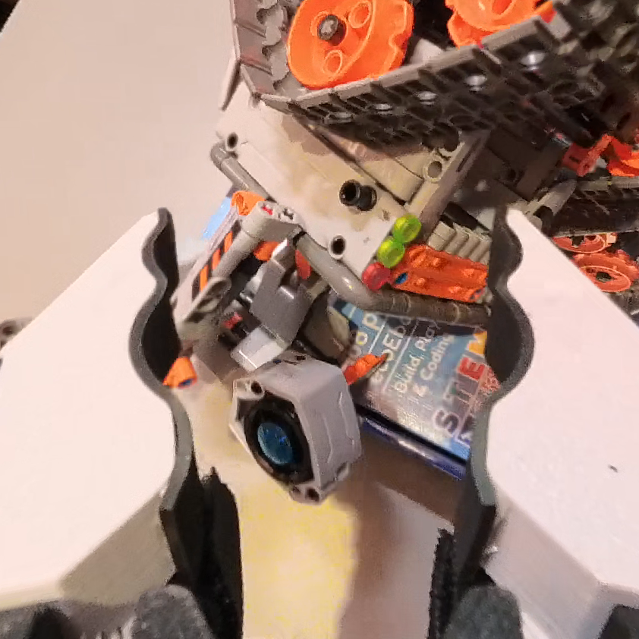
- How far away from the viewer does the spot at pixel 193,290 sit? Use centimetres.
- about 18.9 centimetres
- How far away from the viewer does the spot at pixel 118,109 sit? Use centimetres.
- about 38.2 centimetres
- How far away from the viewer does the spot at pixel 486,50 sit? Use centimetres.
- about 11.5 centimetres
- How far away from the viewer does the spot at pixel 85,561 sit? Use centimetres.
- about 6.6 centimetres
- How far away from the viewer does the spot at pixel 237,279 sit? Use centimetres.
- about 18.4 centimetres
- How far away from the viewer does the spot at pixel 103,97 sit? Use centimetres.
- about 38.7 centimetres
